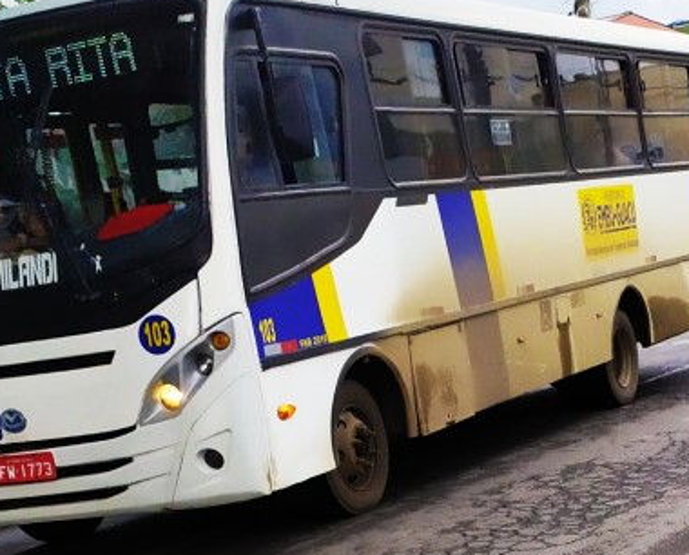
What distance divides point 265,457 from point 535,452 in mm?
3447

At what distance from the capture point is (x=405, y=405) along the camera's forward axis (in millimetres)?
8706

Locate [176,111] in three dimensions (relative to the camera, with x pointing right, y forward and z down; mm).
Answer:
(-823, 7332, -814)

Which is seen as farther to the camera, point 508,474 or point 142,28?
point 508,474

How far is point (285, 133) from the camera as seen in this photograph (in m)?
7.75

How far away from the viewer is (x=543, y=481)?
29.4ft

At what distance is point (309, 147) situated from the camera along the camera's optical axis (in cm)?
795

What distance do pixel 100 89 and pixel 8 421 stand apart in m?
1.70

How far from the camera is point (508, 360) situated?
32.8 feet

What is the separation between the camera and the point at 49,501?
735cm

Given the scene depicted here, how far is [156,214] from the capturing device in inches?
285

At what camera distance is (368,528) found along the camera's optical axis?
316 inches

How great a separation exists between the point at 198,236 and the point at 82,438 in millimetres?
1121

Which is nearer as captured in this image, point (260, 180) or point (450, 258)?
point (260, 180)

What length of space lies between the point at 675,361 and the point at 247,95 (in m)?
8.98

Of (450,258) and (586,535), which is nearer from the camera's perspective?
(586,535)

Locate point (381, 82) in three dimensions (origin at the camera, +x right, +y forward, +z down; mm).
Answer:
(222, 8963, -1167)

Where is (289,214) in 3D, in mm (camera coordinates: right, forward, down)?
(-286, 7737, -323)

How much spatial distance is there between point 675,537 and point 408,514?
70.9 inches

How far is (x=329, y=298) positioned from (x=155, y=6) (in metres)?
1.78

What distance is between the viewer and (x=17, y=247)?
7378 millimetres
